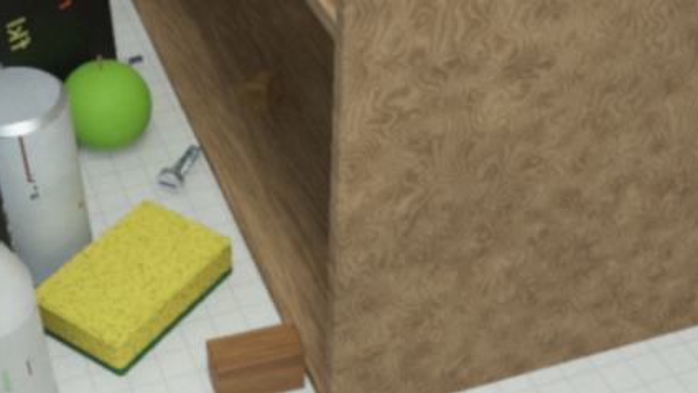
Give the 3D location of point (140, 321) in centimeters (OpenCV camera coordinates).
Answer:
(-11.7, 7.0, 60.7)

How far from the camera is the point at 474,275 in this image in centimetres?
55.2

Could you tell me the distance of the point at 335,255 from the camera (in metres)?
0.51

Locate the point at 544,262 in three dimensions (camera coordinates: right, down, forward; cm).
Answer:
(10.0, 3.4, 56.6)

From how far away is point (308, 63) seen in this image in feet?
2.78

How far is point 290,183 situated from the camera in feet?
2.41

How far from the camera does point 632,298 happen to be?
24.23 inches

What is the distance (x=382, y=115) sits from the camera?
0.46m

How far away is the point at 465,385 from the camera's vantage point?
24.00 inches

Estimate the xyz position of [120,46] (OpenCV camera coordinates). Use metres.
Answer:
(-0.183, -0.120, 0.875)

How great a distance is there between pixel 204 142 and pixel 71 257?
14.7 cm

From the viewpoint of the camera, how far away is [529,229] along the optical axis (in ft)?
1.79

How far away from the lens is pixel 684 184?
0.57 metres
